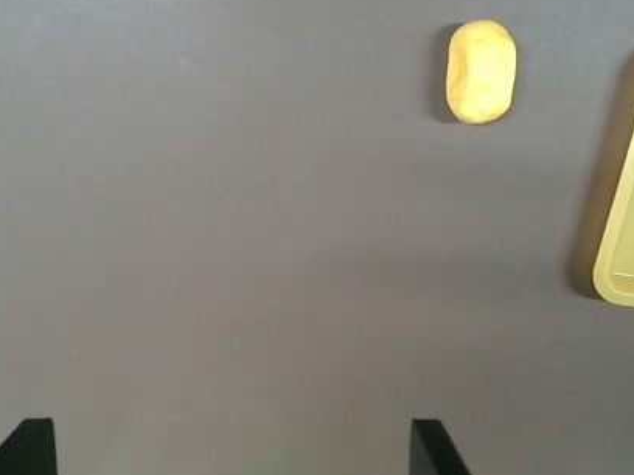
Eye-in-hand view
distance from the potato located at 484,70 to pixel 84,149 is roughly 40.0cm
The potato located at 484,70 appears at a camera distance of 56.1cm.
Pixel 406,348 and pixel 126,124 sit about 38.3cm from each other.
The z-distance from the camera to pixel 148,90 is 59.1cm.
The actual distance between pixel 560,55 and pixel 518,463 is close to 45.5cm.
